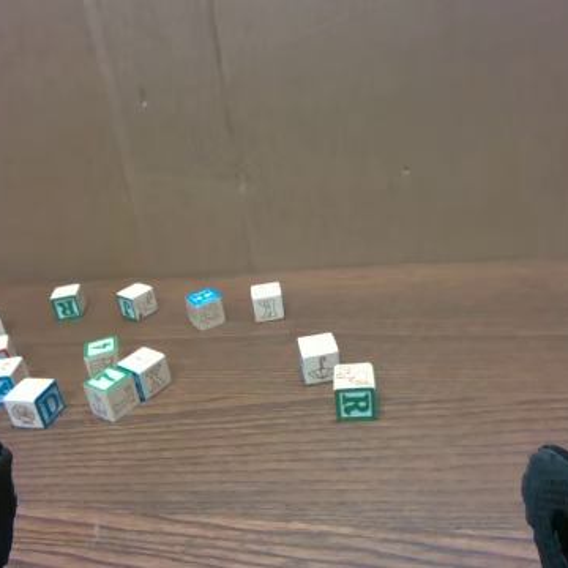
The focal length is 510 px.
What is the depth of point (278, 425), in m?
0.39
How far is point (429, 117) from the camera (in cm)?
55.1
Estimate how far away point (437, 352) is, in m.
0.45
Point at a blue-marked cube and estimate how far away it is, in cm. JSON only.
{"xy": [7, 371], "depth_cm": 45.3}
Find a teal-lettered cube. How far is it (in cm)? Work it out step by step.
Position in the image: (354, 376)
Edges: (353, 365), (358, 420)
Size in the image = √((358 - 353)² + (420 - 365)²) = 55 px
Actual size ≈ 4.0 cm
Distance = focal length · actual size / size in the image = 510 · 4.0 / 55 = 37.1 cm
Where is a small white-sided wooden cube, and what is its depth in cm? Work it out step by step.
Position in the image: (319, 347)
Edges: (316, 334), (323, 381)
Size in the image = √((323 - 316)² + (381 - 334)²) = 48 px
Actual size ≈ 3.9 cm
Distance = focal length · actual size / size in the image = 510 · 3.9 / 48 = 41.4 cm
